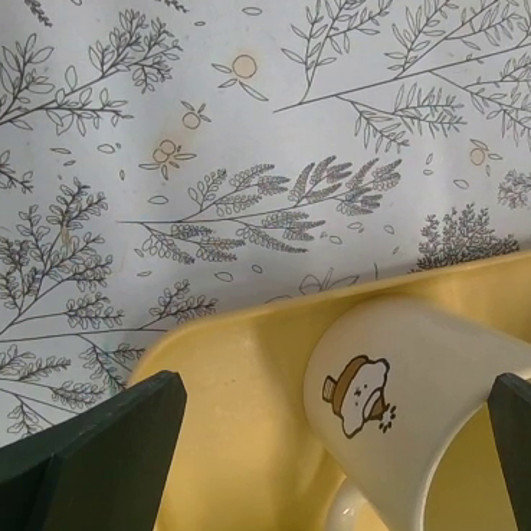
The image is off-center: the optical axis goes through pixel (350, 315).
How is the cartoon-printed cream ceramic mug positioned relative to the gripper's fingertips? Answer with x, y, z in m, where the camera axes are x right, y down, z forward.
(0.020, 0.000, 0.032)
